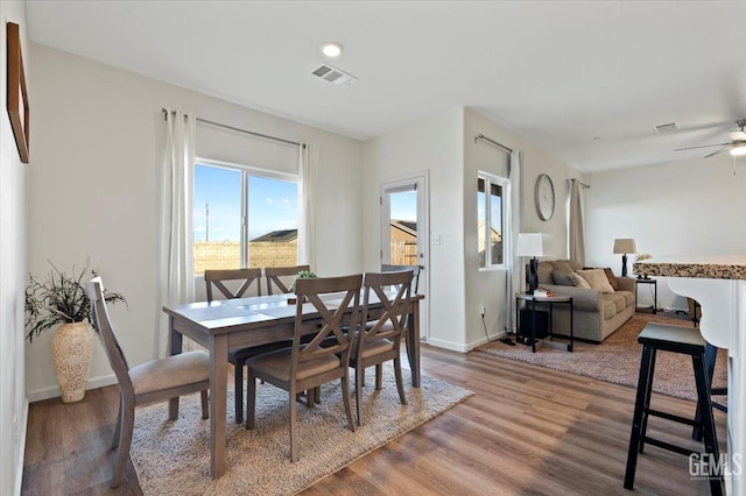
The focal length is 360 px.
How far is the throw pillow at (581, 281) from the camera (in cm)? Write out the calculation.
Edge pixels: (569, 274), (590, 289)
Real size ≈ 35.3 cm
Size in pixels = √((590 − 569)² + (289 − 274)²) = 26 px
Distance from the camera = focal length × real size / size in pixels = 360 × 35.3 / 26 = 488.8 cm
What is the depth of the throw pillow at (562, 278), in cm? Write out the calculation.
Edge pixels: (552, 270), (574, 285)
Real size ≈ 38.3 cm
Size in pixels = √((574 − 552)² + (285 − 270)²) = 27 px
Distance from the camera = focal length × real size / size in pixels = 360 × 38.3 / 27 = 510.7 cm
